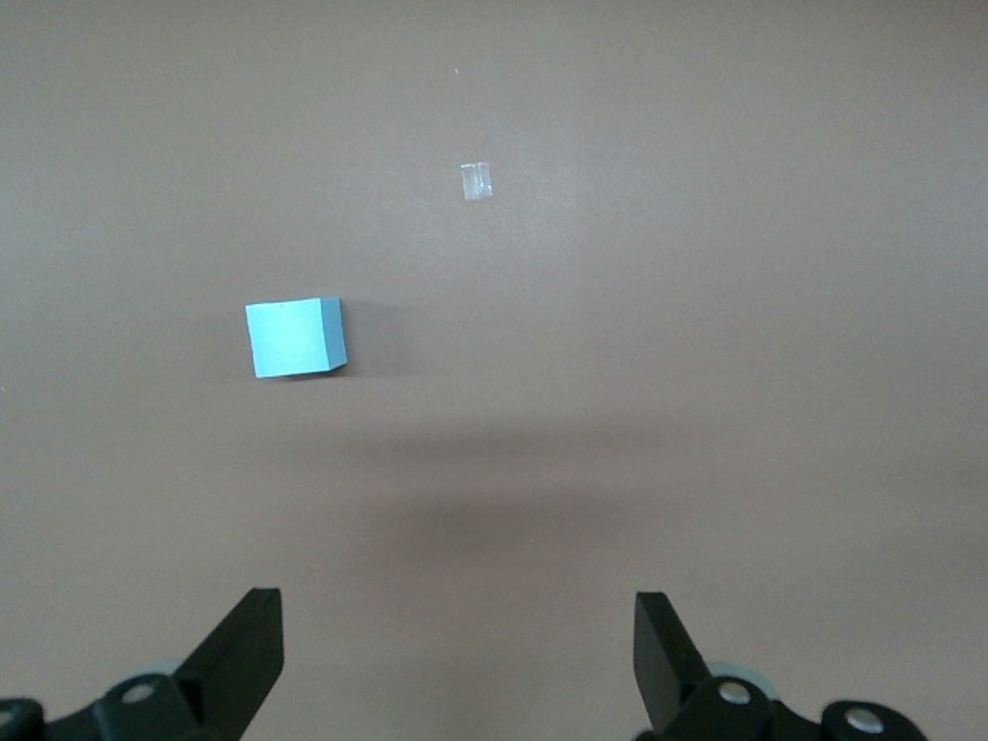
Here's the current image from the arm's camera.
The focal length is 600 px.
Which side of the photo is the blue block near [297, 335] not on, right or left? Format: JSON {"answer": "right"}
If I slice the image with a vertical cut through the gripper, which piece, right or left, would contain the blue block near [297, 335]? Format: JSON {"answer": "left"}
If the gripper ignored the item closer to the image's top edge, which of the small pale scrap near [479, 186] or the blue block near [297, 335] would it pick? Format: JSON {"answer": "the blue block"}
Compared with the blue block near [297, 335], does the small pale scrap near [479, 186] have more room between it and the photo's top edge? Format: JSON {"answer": "no"}
